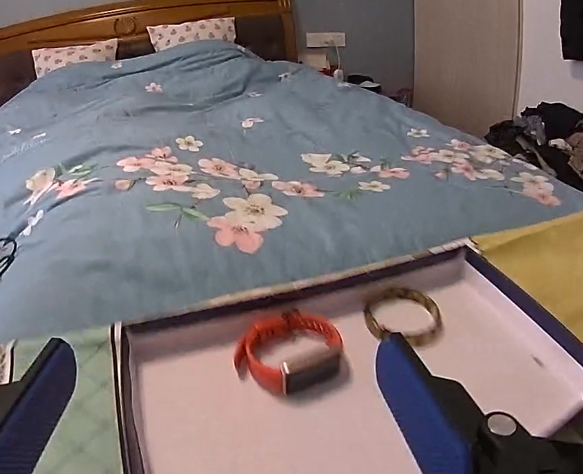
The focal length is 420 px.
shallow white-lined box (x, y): (527, 333)
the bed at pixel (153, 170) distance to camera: 0.701 meters
